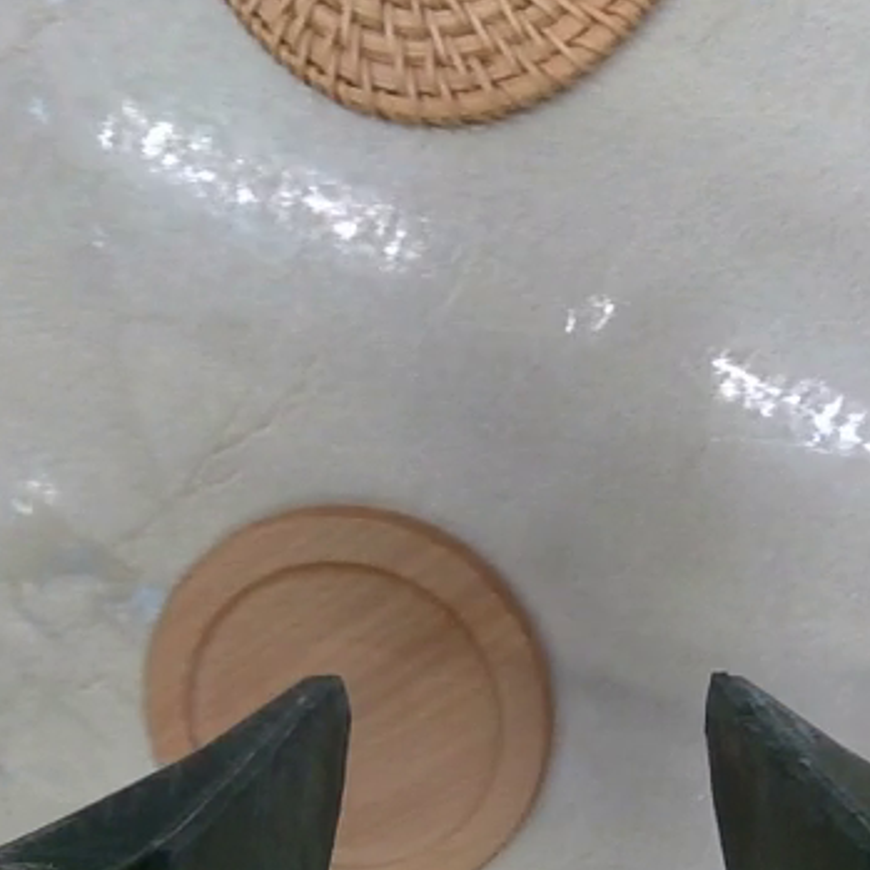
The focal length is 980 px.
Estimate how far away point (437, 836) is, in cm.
21.7
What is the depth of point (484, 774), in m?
0.21
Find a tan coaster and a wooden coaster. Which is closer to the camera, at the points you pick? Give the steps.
Tan coaster: pixel (442, 46), depth ≈ 18.3 cm
Wooden coaster: pixel (370, 599), depth ≈ 20.6 cm
Comparison: 18.3 < 20.6
Closer to the camera: tan coaster
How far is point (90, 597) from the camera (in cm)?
21.8
